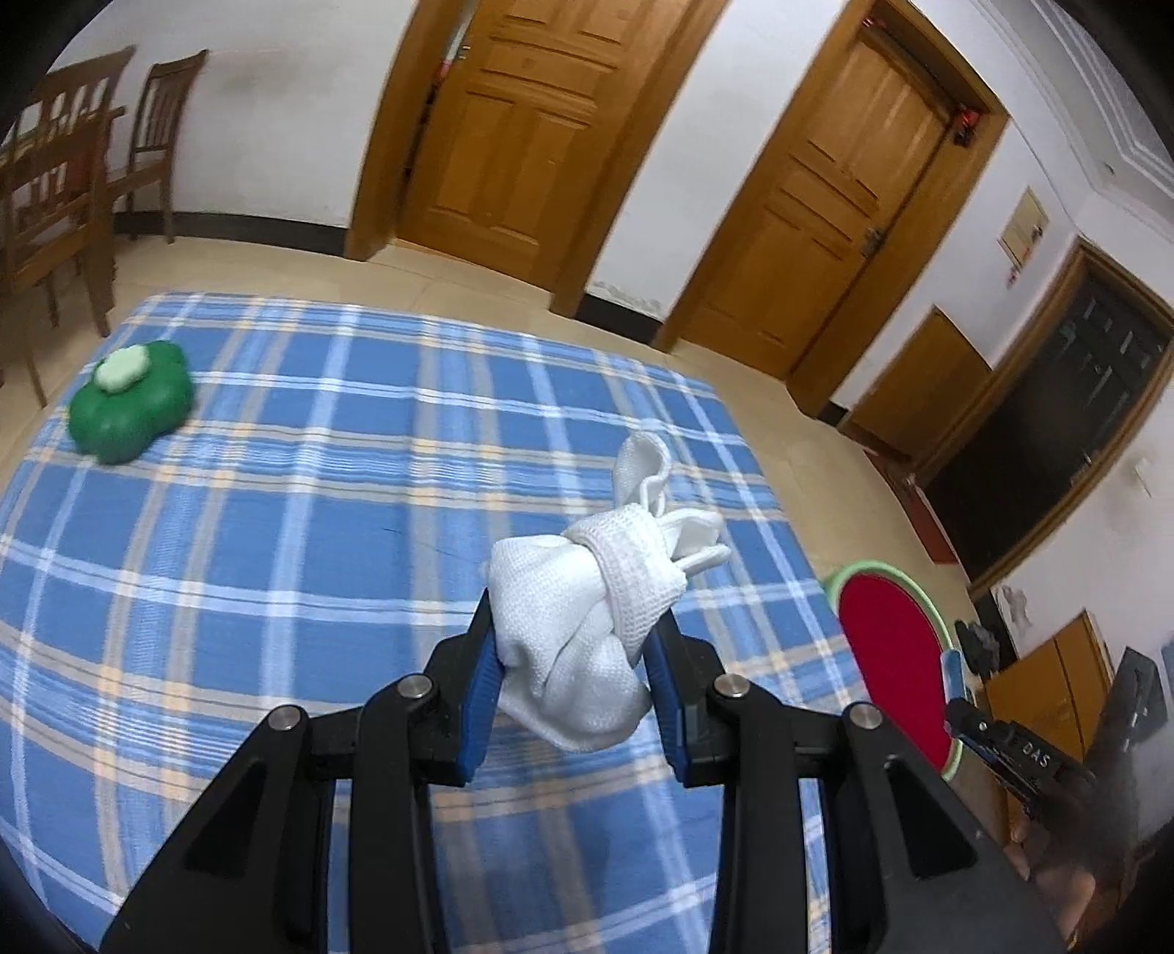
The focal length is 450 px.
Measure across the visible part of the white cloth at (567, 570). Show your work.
Real size ~ 4.0 cm
Endpoints: (507, 538), (658, 618)
Size in the image = sqrt((658 - 507)**2 + (618 - 538)**2) = 171 px
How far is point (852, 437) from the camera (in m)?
2.170
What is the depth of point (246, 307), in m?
0.267
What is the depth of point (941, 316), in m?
1.569
